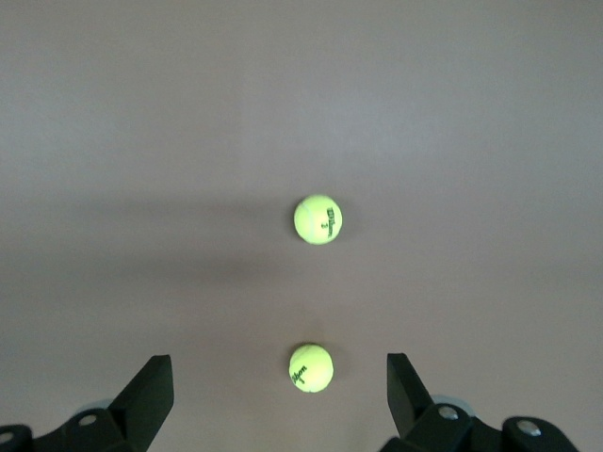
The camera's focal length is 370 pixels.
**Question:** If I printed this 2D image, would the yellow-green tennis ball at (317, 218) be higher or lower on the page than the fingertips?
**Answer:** In the 2D image, the yellow-green tennis ball at (317, 218) appears higher than the fingertips.

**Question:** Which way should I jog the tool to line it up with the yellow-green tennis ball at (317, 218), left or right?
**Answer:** Compared with the jaws, the yellow-green tennis ball at (317, 218) is off to the right.

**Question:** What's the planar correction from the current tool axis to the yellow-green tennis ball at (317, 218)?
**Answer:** In gripper coordinates, pointing the fingers straight at the yellow-green tennis ball at (317, 218) calls for a shift of 3.2cm to the right and 3.3cm up.

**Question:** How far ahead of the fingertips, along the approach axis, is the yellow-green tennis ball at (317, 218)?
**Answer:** In the pointing direction, the distance still to close between the jaws and the yellow-green tennis ball at (317, 218) is 33.4cm.

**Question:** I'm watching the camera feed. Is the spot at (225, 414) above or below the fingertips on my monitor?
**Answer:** The spot at (225, 414) appears below the fingertips in the photo.

